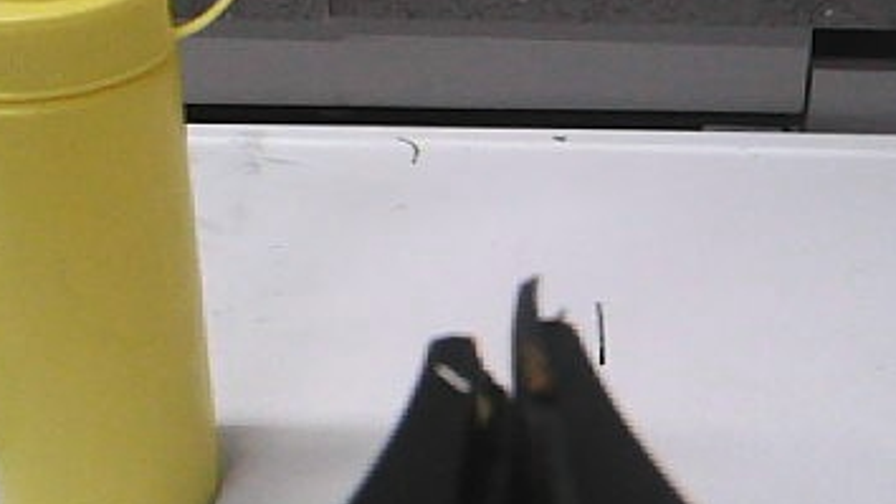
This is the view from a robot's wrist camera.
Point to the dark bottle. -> not in view
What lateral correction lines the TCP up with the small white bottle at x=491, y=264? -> not visible
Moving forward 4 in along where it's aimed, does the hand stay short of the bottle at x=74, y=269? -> yes
